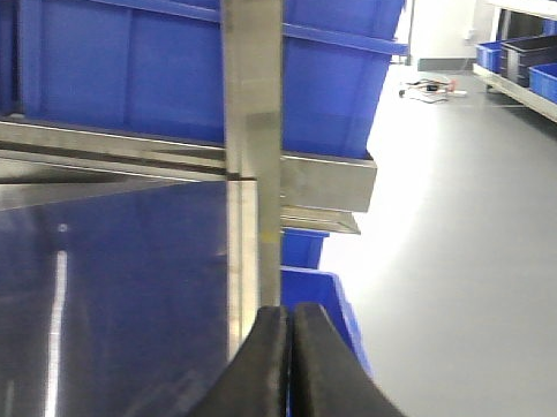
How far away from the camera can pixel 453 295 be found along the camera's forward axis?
6.134ft

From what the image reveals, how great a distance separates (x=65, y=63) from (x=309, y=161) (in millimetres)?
322

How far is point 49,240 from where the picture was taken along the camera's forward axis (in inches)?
20.56

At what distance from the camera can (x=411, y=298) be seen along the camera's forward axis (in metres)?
1.849

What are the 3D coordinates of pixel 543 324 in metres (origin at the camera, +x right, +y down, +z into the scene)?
(0.800, 0.350, 1.720)

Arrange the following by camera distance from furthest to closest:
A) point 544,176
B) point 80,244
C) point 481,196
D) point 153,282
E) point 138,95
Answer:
point 544,176 → point 481,196 → point 138,95 → point 80,244 → point 153,282

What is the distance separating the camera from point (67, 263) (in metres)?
0.482

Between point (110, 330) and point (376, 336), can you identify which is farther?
point (376, 336)

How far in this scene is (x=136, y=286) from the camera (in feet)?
1.478

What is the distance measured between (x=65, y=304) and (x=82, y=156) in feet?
1.040

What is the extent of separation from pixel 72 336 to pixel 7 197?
288 mm

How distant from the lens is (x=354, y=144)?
76.5cm

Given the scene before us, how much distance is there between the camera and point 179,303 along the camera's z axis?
428 mm

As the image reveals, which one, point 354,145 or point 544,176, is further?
point 544,176

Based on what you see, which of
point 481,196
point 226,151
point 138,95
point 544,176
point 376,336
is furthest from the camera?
point 544,176

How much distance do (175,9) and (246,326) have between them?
0.420 m

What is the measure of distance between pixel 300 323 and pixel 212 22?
24.84 inches

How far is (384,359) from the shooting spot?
1573 millimetres

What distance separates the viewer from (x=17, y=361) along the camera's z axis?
0.366 metres

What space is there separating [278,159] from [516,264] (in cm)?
164.7

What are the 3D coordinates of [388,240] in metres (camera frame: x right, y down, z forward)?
(0.430, 0.125, 2.233)

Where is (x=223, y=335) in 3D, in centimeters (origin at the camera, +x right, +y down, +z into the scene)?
(-3.8, 8.7, 39.2)

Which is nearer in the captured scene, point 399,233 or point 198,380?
point 198,380
